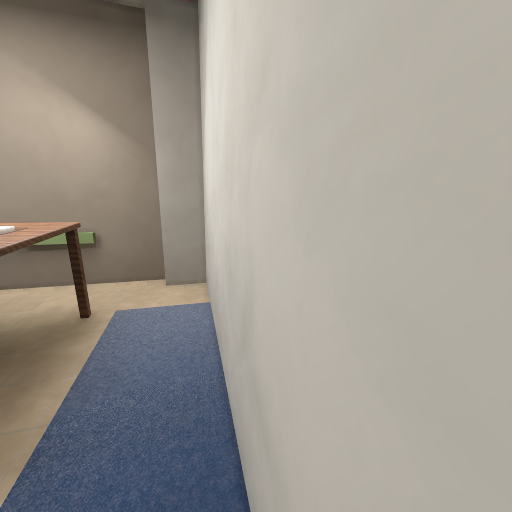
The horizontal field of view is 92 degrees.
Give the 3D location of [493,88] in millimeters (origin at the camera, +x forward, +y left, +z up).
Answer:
(121, -116, 82)

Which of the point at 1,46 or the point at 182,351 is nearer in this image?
the point at 182,351

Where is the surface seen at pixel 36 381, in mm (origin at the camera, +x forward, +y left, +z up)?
(1299, 1153, -659)

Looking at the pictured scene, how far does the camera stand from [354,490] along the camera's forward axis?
245mm

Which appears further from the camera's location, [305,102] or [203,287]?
[203,287]

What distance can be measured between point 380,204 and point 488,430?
0.149m

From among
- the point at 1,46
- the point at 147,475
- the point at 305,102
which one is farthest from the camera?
the point at 1,46

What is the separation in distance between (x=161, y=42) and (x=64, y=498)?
112.91 inches

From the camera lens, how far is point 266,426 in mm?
556

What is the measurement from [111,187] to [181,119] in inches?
37.22

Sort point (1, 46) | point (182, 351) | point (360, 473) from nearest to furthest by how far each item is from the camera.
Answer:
point (360, 473)
point (182, 351)
point (1, 46)

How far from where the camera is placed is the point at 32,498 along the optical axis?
0.810 metres

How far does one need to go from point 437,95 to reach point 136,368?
5.405 feet

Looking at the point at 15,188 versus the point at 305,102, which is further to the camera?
the point at 15,188

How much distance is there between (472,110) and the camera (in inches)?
5.11

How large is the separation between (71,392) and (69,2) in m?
2.900

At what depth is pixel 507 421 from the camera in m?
0.121

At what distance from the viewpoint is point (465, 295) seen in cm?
13.7

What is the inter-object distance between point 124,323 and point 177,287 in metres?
0.751

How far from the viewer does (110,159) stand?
235.3 centimetres

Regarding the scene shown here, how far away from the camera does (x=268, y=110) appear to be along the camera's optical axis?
446 millimetres

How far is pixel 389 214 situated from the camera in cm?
18.7

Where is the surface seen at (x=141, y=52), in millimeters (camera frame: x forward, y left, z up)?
(2204, 1020, 1813)
